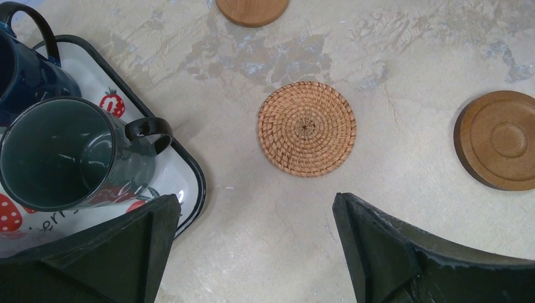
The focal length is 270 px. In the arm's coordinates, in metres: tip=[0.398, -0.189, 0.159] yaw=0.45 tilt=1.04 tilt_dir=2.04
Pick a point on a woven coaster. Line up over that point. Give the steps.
Woven coaster: pixel (307, 125)
Where the gripper would land: (267, 205)
Gap right in the image ≈ 0.044 m
Gap up in the image ≈ 0.085 m
Image right, in the arm's axes = (cos(yaw), sin(yaw)) = (cos(0.45), sin(0.45)) = (0.900, 0.435)
Image up, in the arm's axes = (-sin(yaw), cos(yaw)) = (-0.435, 0.900)
Move = gap right × image right + gap up × image up = 0.044 × (0.900, 0.435) + 0.085 × (-0.435, 0.900) = (0.003, 0.096) m
New position = tip + move = (0.398, -0.189) + (0.003, 0.096) = (0.401, -0.093) m
Length of the move = √(0.003² + 0.096²) = 0.096 m
Lined up to begin with (within 0.02 m)? 0.096 ≥ 0.02, so no
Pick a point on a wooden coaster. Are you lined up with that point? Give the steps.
Wooden coaster: pixel (494, 126)
Where the gripper would land: (267, 205)
Gap right in the image ≈ 0.249 m
Gap up in the image ≈ 0.085 m
Image right, in the arm's axes = (cos(yaw), sin(yaw)) = (cos(0.45), sin(0.45)) = (0.900, 0.435)
Image up, in the arm's axes = (-sin(yaw), cos(yaw)) = (-0.435, 0.900)
Move = gap right × image right + gap up × image up = 0.249 × (0.900, 0.435) + 0.085 × (-0.435, 0.900) = (0.187, 0.185) m
New position = tip + move = (0.398, -0.189) + (0.187, 0.185) = (0.585, -0.004) m
Length of the move = √(0.187² + 0.185²) = 0.263 m
Lined up (within 0.02 m)? 0.263 ≥ 0.02, so no
